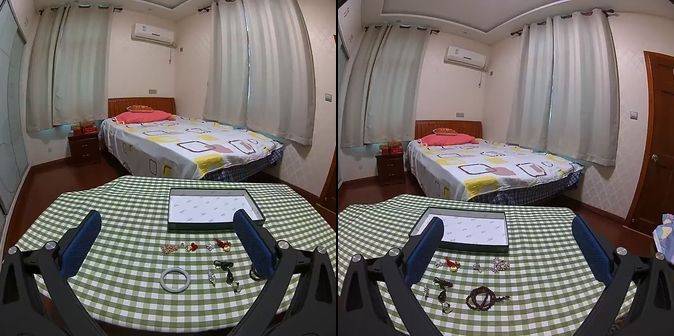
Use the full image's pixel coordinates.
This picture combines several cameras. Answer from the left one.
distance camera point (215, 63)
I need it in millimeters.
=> 1972 mm
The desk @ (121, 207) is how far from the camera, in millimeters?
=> 568 mm
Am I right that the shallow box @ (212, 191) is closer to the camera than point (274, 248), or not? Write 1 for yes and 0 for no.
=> 0
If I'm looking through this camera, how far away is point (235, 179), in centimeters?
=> 109.2 cm
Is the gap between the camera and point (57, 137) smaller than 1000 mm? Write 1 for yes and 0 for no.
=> 0
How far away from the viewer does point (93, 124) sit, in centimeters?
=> 211.2 cm
